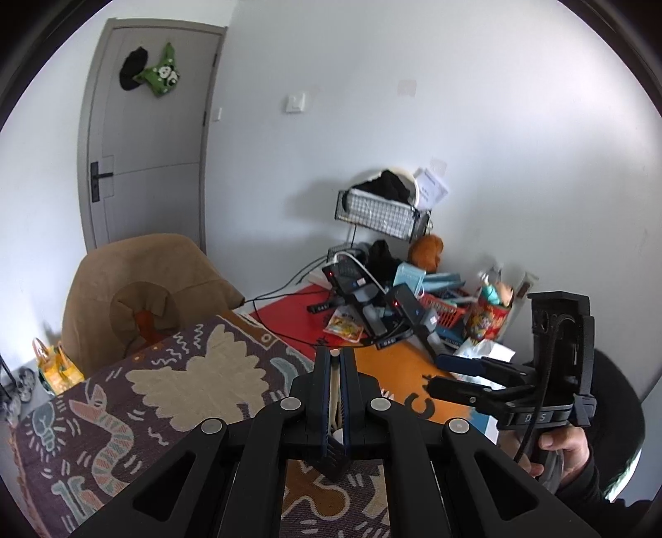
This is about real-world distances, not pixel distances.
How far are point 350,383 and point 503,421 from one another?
0.131 metres

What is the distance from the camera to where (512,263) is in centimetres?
60.9

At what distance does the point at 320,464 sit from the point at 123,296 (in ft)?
2.031

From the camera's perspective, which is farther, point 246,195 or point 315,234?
point 246,195

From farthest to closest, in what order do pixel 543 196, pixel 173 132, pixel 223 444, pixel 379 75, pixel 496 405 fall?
pixel 173 132
pixel 379 75
pixel 543 196
pixel 496 405
pixel 223 444

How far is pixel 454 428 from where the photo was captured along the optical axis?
64 mm

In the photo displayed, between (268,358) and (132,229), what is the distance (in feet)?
4.569

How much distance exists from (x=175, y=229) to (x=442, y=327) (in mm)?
1664

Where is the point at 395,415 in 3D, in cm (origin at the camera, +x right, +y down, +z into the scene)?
(2.0, 4.1, 7.3)

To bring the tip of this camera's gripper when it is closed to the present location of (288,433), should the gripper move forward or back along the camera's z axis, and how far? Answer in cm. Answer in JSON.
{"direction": "back", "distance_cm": 6.0}

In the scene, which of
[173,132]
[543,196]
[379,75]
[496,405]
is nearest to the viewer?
[496,405]

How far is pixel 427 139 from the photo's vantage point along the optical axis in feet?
2.103

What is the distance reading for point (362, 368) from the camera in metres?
0.513

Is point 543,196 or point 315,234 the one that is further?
point 315,234

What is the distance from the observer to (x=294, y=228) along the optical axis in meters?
1.088

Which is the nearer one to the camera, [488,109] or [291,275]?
[488,109]

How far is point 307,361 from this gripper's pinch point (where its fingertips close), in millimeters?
384

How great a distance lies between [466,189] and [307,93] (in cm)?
72.7

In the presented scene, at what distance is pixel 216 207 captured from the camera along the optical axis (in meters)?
1.449

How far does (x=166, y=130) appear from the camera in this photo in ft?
3.480

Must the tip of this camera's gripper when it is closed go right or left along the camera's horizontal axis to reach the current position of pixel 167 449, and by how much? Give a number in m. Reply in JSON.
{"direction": "left", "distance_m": 0.254}

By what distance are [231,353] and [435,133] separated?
80.2 cm

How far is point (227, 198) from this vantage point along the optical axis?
1.340 metres

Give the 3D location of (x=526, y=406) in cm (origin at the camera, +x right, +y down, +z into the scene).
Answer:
(14.3, 8.7, 13.2)

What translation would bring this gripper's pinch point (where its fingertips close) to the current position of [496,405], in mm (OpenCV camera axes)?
(118, 50, 12)

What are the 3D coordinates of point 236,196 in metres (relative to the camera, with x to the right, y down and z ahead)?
(-0.532, -0.503, 1.276)

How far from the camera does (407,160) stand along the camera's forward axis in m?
0.706
